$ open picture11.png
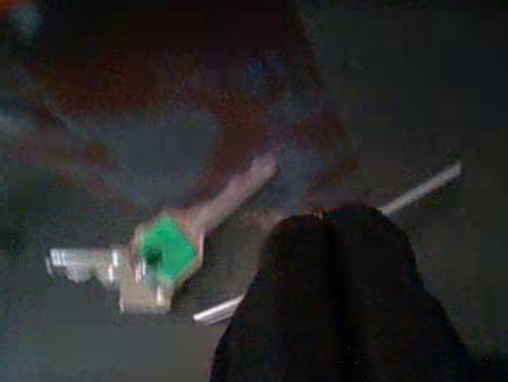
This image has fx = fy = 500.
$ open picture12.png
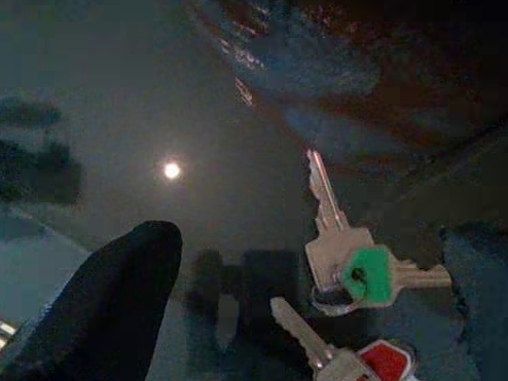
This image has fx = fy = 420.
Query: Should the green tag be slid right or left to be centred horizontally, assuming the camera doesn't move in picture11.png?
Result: Right
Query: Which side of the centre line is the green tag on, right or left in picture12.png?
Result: Right
